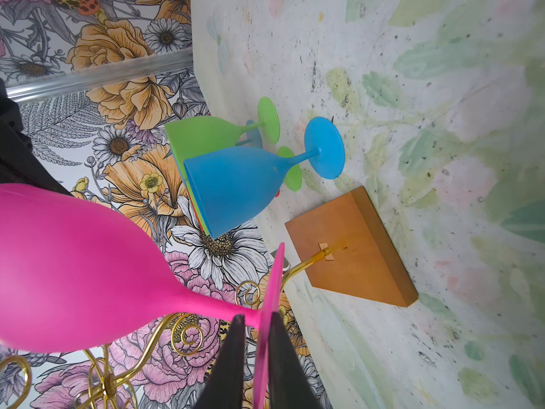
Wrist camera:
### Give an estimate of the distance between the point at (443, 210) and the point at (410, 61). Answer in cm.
10.9cm

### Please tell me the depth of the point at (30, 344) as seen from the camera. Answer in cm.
11.4cm

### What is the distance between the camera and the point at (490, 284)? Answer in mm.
184mm

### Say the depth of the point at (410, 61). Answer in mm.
172mm

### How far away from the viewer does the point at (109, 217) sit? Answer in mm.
133mm

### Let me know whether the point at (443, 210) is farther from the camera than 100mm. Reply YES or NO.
YES

